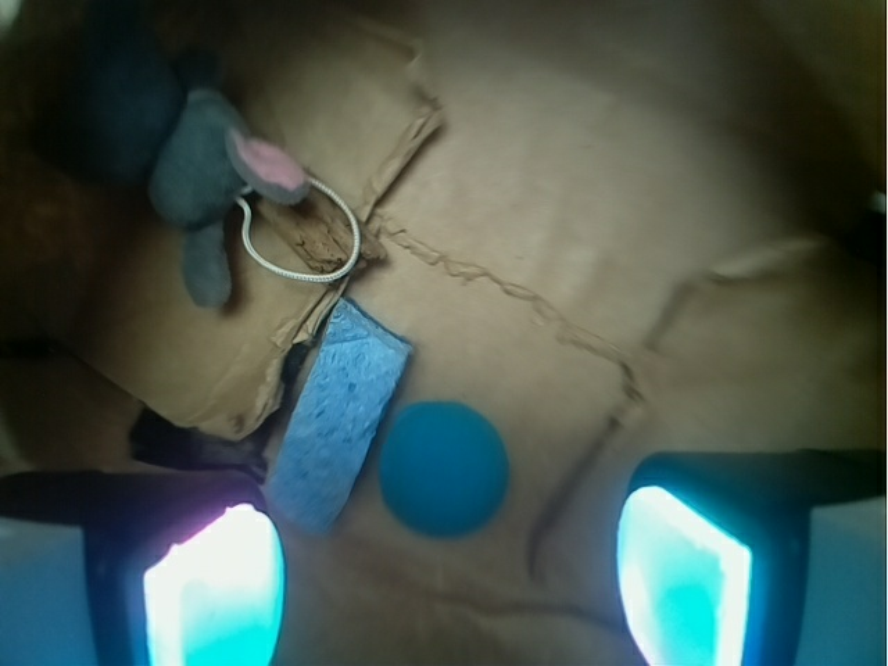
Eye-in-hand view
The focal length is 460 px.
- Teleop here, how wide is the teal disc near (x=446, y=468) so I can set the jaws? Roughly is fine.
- 2 inches.
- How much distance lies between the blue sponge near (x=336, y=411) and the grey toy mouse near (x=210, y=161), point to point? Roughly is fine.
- 3 inches.
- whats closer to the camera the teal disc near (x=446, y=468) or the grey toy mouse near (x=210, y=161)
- The grey toy mouse.
